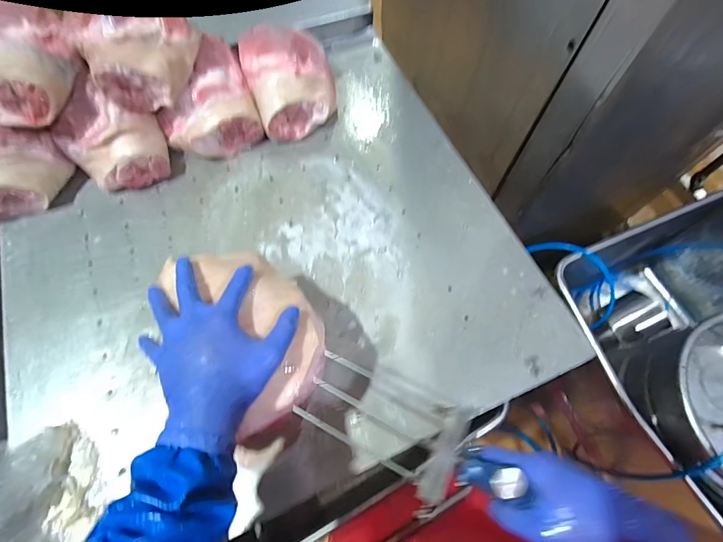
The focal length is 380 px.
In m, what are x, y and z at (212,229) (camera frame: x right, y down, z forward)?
(-0.252, -0.069, 0.637)

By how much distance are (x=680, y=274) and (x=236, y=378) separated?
151.3 centimetres

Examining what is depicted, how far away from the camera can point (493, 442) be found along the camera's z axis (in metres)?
1.308

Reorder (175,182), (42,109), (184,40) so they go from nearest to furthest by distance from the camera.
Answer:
(42,109), (184,40), (175,182)

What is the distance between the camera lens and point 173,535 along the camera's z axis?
26.9 centimetres

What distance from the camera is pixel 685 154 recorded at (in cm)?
114.2

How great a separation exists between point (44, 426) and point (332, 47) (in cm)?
83.5

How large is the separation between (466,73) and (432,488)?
90.7 centimetres

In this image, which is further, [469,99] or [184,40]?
[469,99]

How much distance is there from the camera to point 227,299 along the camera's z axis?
384 mm

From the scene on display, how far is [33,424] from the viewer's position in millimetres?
498

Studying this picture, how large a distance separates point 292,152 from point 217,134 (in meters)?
0.131

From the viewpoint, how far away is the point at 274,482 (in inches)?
18.76

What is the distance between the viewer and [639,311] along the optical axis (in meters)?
1.130

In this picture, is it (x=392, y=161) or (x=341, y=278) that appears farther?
(x=392, y=161)

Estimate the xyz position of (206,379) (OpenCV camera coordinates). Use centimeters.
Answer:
(-14.0, 9.8, 34.1)

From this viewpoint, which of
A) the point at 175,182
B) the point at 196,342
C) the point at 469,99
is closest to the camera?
the point at 196,342

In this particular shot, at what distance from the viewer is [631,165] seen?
1200 mm

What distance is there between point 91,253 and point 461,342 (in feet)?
1.970

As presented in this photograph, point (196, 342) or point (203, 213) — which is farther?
point (203, 213)

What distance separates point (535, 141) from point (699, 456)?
0.660 m

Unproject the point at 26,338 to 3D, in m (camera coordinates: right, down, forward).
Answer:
(-0.485, 0.097, 0.545)

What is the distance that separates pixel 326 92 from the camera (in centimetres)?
68.4
